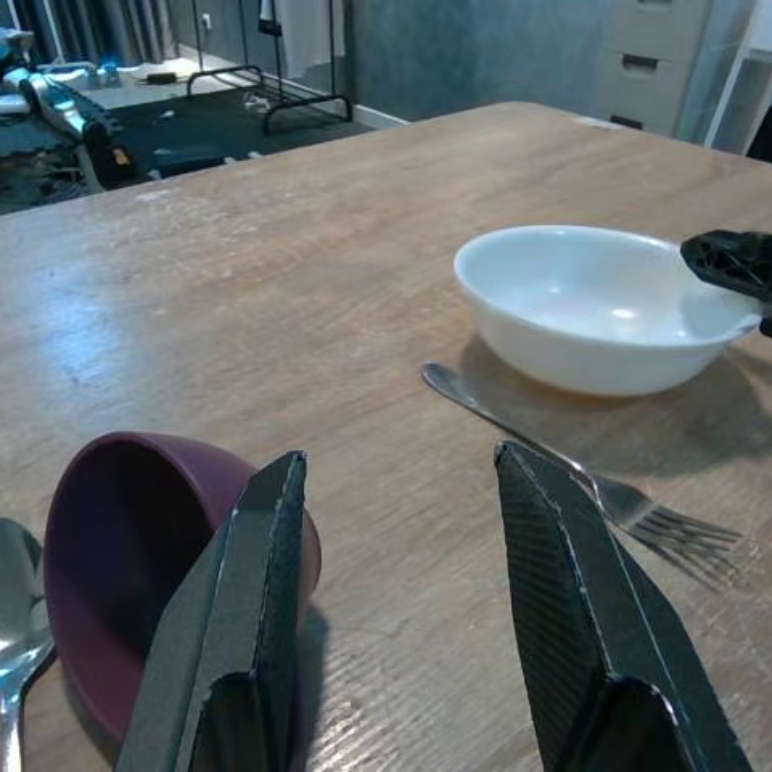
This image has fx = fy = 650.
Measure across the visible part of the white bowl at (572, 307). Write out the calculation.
Actual size ≈ 13.3 cm
Opposite edges: (468, 293), (747, 332)
Apparent size = √((747 - 468)² + (332 - 293)²) = 282 px
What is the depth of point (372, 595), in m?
0.257
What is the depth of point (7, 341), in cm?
41.4
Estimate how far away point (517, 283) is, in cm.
40.6
